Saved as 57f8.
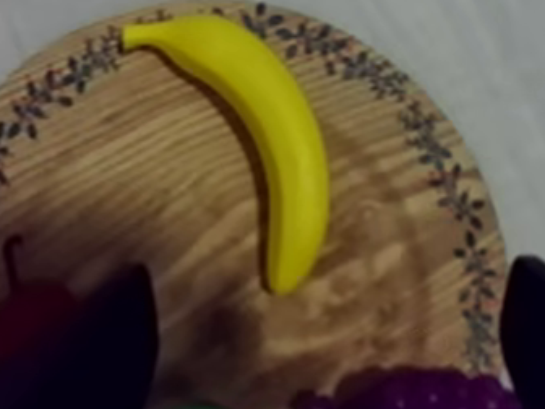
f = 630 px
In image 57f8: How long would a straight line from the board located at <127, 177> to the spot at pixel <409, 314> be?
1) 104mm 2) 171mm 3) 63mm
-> 2
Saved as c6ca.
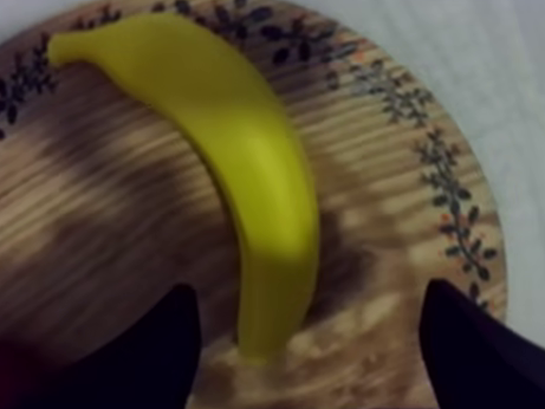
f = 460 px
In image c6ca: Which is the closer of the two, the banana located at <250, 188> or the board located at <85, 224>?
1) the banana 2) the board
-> 1
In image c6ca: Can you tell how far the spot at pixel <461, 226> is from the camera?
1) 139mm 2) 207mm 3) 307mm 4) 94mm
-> 2
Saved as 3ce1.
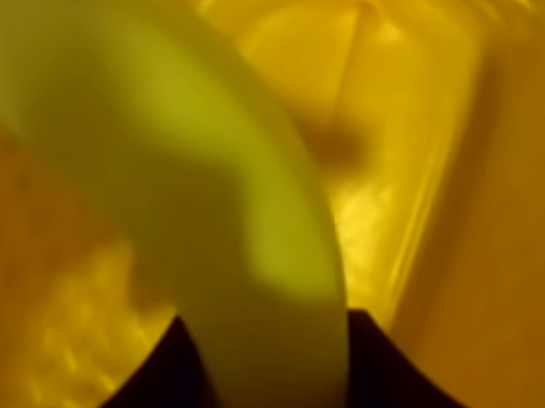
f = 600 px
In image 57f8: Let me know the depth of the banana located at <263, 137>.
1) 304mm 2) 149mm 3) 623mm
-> 1
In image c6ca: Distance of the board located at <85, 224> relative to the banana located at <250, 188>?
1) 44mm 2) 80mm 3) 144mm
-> 2
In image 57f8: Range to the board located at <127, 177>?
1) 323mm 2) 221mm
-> 1
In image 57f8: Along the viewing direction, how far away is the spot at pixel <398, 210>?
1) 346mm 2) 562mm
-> 1
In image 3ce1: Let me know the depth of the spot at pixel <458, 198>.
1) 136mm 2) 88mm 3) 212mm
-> 3
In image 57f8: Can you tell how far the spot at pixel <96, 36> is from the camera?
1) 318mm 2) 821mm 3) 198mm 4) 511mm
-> 1
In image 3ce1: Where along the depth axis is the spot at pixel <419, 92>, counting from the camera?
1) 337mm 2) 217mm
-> 2
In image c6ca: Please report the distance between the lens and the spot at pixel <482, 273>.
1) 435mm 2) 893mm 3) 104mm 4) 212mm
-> 4
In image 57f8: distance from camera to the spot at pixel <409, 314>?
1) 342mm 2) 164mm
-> 1
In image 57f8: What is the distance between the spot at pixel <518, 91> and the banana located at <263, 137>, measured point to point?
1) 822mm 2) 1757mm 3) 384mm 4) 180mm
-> 4
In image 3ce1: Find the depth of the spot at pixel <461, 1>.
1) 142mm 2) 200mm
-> 2
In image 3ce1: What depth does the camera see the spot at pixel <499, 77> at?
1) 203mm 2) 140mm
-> 1
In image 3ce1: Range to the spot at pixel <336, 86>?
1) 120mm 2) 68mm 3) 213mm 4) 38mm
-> 3
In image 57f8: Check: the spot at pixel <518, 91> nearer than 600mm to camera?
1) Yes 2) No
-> 1
